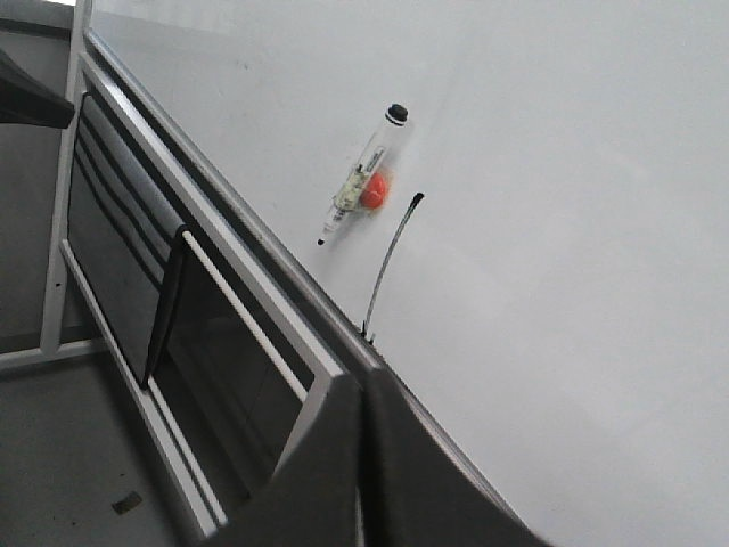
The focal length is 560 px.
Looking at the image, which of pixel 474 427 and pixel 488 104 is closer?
pixel 488 104

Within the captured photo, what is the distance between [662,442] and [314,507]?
28.3cm

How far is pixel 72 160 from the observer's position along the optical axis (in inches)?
39.22

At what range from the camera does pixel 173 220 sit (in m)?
0.704

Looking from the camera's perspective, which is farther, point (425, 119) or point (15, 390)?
point (15, 390)

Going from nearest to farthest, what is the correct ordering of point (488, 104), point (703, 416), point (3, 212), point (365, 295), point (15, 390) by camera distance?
point (703, 416) → point (488, 104) → point (365, 295) → point (3, 212) → point (15, 390)

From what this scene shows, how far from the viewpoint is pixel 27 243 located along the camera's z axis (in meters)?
1.097

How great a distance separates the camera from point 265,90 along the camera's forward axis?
0.532m

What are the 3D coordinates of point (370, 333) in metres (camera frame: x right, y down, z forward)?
(0.002, 0.058, 0.453)

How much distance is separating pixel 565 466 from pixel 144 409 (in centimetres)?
67.1

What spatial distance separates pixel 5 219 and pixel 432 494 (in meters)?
1.189

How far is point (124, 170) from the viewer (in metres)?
0.806

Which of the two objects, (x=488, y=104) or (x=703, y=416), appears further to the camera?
(x=488, y=104)

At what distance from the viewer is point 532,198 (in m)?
0.334

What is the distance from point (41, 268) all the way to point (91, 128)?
40.5 cm

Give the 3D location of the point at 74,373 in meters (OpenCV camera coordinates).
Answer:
(-0.697, 0.264, 1.332)

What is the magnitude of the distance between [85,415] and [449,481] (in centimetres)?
137.9

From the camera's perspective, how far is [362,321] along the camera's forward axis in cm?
45.9

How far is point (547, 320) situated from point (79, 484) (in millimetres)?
1125

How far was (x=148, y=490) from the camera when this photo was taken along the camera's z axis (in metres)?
1.161

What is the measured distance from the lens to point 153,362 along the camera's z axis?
81.3 cm

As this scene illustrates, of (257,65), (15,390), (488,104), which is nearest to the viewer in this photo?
(488,104)

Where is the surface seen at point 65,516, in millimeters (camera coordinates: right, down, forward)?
(-576, 484, 1067)
